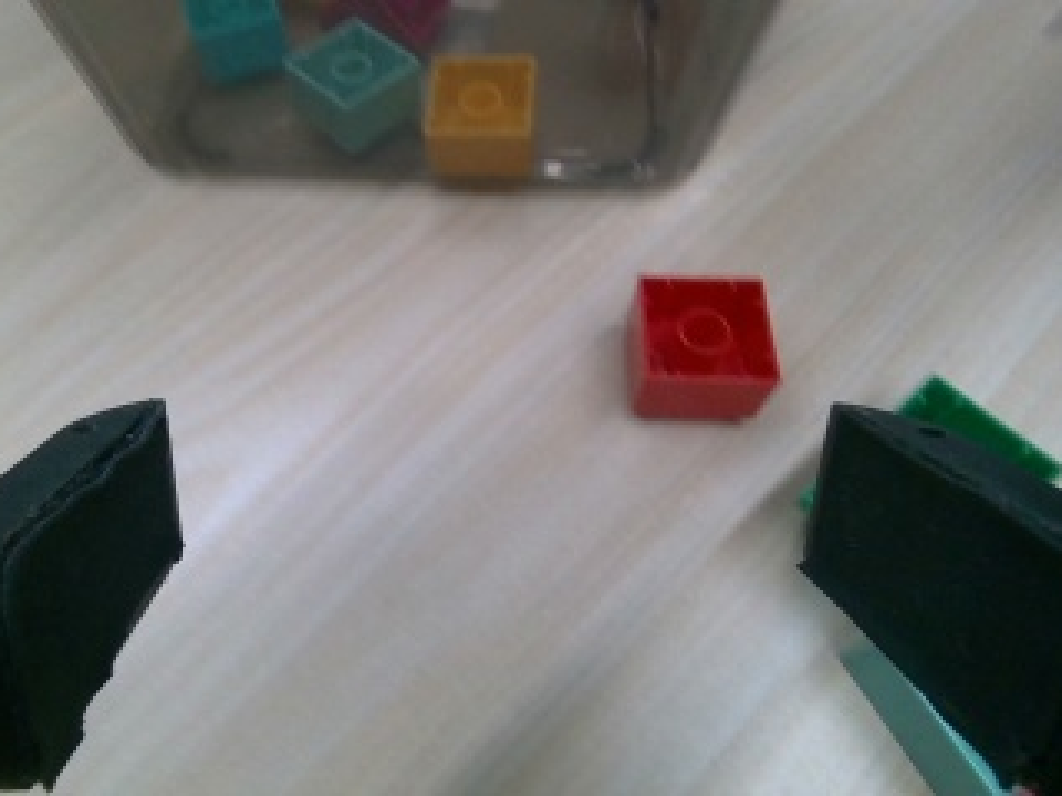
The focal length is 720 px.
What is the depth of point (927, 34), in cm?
26.2
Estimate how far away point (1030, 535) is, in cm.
6.5
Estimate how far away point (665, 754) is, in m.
0.155
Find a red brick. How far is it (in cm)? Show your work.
Location: (705, 346)
Edge pixels: (703, 280), (703, 419)
Apparent size = 419 − 280 = 139 px
Real size ≈ 3.6 cm
Distance = focal length × real size / apparent size = 720 × 3.6 / 139 = 18.6 cm
